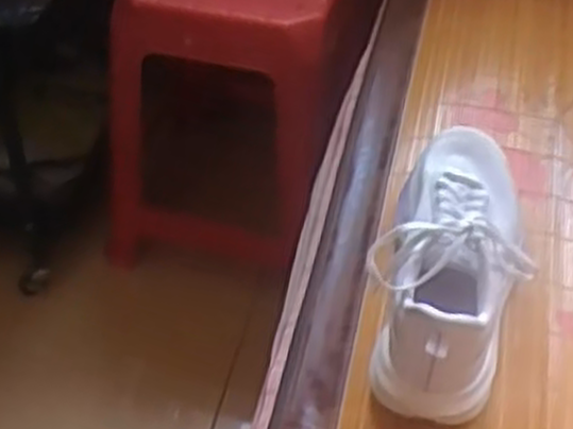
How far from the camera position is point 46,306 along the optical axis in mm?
1395

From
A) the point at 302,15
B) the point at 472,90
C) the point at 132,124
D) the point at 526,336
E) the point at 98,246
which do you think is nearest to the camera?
the point at 526,336

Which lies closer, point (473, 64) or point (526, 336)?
point (526, 336)

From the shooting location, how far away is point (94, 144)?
1399 mm

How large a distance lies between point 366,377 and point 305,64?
1.869 feet

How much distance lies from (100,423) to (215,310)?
10.64 inches

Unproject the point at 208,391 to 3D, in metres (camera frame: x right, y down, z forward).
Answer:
(-0.135, 0.307, 1.487)

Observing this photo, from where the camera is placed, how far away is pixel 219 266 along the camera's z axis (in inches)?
59.75

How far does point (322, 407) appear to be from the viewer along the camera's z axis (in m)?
0.637

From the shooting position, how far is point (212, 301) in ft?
4.950

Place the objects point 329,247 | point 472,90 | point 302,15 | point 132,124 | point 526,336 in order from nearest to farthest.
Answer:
1. point 526,336
2. point 329,247
3. point 472,90
4. point 302,15
5. point 132,124

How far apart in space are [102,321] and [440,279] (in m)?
0.937

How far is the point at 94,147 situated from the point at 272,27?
1.453 ft

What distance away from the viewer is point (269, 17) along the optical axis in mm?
1101

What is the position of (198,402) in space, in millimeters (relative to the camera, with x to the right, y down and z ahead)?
(-153, 326, 1482)

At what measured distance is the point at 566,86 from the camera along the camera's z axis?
0.898 metres

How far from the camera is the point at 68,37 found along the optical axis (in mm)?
1489

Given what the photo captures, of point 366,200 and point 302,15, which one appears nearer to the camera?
point 366,200

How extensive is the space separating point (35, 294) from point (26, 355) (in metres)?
0.098

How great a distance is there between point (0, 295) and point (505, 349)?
94.9cm

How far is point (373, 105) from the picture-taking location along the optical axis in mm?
909

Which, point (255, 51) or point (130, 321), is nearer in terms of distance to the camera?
point (255, 51)

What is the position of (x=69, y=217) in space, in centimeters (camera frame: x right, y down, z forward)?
(-35.3, 0.4, 137.6)
